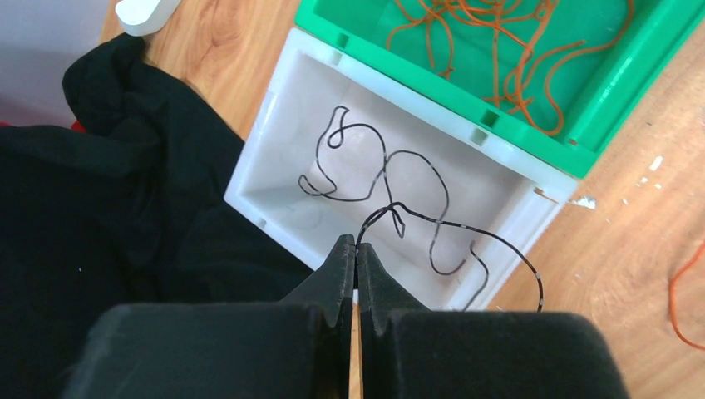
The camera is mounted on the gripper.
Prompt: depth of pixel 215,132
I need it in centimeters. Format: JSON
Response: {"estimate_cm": 33.2}

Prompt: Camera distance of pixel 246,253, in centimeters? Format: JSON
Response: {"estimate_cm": 30.5}

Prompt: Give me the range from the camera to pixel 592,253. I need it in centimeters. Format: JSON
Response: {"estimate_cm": 22.7}

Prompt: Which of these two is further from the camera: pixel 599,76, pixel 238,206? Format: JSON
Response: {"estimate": "pixel 238,206"}

